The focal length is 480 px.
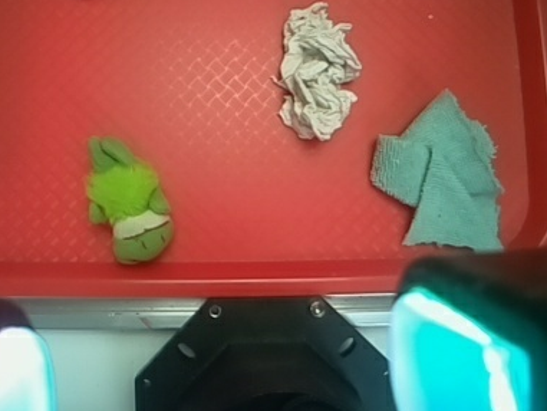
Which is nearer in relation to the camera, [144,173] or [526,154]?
[144,173]

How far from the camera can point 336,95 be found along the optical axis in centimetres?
26.6

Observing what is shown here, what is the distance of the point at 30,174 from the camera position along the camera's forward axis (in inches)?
10.73

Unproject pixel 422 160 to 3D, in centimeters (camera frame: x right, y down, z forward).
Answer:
(8.8, -2.6, 28.5)

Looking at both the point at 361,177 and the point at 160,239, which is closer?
the point at 160,239

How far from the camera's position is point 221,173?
0.286 meters

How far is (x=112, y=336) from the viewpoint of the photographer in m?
0.281

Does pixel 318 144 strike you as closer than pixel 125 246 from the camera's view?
No

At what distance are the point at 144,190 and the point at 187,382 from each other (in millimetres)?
106

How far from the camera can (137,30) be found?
279mm

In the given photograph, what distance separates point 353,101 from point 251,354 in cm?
14.8

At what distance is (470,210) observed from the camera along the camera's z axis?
0.295m

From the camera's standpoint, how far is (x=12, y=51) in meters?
0.270

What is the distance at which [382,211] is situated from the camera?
297 mm

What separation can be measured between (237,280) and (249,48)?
0.141m

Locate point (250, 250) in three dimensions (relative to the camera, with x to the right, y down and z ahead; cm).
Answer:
(-1.4, 2.7, 28.8)

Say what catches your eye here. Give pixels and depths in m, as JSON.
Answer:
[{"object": "red plastic tray", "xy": [221, 275], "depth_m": 0.276}, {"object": "small lime-green plush frog", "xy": [129, 201], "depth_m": 0.249}]
